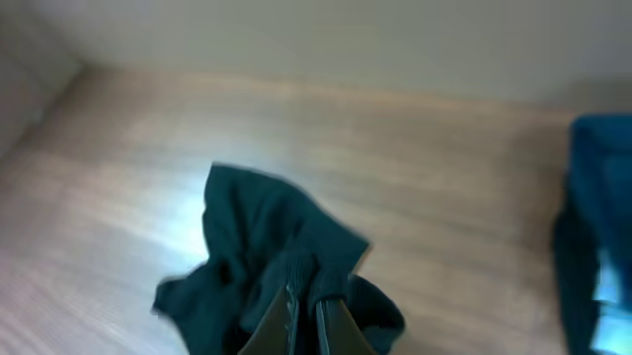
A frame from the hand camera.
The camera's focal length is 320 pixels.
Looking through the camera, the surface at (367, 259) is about 44.5 cm away.
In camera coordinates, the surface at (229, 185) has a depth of 54.3 cm.
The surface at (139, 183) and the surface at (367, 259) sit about 45.7 cm from each other.
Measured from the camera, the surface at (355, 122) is 56.8 cm away.
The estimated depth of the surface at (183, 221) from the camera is 54.9 cm.
